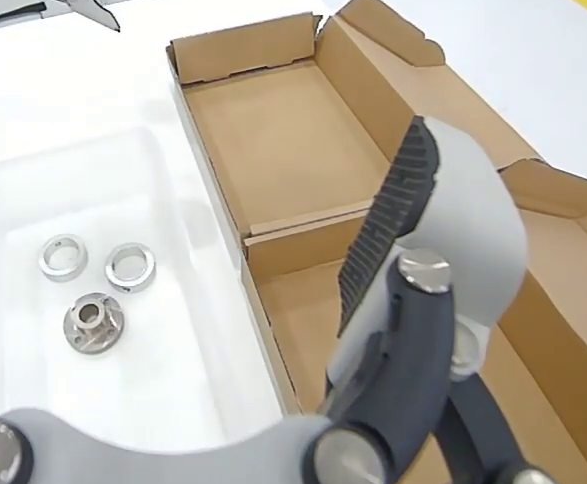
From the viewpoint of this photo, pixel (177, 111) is sixty centimetres away.
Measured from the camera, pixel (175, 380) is forty-three centimetres away.
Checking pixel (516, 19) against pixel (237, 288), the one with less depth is pixel (237, 288).
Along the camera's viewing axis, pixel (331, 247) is forty-nine centimetres out.
